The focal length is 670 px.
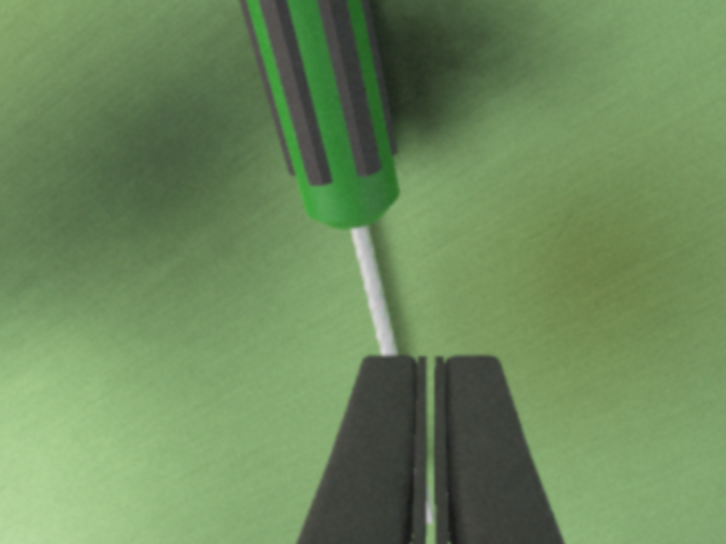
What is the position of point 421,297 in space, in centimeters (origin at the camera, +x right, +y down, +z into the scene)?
(1.2, 0.5, 13.5)

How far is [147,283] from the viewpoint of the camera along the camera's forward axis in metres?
0.138

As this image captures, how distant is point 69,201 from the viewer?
0.129m

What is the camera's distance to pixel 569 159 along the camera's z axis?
0.385ft

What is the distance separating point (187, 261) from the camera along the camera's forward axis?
135 mm

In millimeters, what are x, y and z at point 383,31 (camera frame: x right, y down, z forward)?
(3, -39, 109)

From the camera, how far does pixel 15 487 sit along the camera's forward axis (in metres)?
0.173

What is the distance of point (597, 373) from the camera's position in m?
0.143

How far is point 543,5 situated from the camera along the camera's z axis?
4.11 inches

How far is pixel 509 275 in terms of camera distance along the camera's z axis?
131 mm
